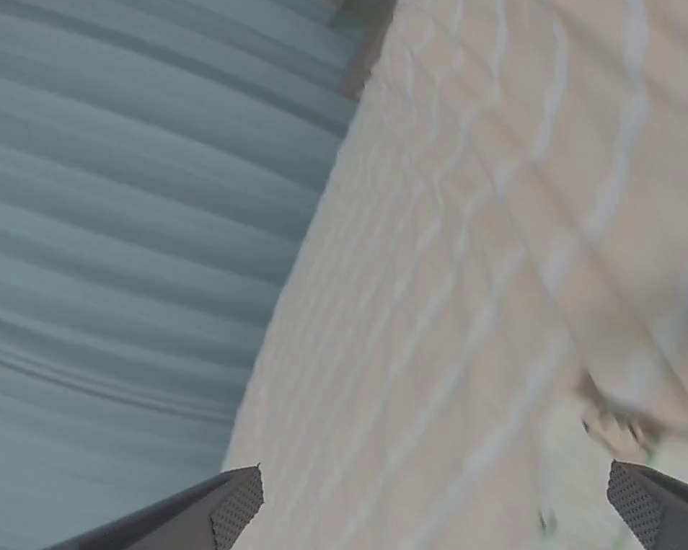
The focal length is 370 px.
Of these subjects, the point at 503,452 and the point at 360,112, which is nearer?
the point at 503,452

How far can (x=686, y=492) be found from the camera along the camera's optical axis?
4.7 centimetres

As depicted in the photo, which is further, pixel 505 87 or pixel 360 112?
pixel 360 112

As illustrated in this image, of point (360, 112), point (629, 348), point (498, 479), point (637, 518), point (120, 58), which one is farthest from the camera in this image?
point (120, 58)

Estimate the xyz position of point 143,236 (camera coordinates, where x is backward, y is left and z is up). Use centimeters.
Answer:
(-127.5, 71.2, 13.6)

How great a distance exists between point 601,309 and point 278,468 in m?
0.674

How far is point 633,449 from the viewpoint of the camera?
134 mm

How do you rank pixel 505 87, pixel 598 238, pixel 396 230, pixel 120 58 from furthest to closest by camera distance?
pixel 120 58 > pixel 396 230 > pixel 505 87 > pixel 598 238

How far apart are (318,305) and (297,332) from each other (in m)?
0.126

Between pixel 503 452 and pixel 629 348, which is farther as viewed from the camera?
pixel 503 452

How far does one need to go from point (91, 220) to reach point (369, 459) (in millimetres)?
1288

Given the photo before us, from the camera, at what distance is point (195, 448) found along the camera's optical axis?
5.261 feet

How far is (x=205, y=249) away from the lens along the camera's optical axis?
1.346 meters

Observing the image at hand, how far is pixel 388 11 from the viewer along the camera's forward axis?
3.383ft

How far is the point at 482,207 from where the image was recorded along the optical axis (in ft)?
1.041

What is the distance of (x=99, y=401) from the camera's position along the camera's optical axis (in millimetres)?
1409

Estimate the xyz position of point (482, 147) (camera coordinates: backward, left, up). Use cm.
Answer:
(-30.4, -11.9, 11.4)

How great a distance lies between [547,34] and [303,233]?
1213 millimetres

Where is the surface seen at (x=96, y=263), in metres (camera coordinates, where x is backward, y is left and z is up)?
(-1.257, 0.895, 0.044)

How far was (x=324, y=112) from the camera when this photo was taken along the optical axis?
1.306 m

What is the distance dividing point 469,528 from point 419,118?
1.511 ft

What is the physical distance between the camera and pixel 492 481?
0.221m

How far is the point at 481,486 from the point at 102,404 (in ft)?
5.470
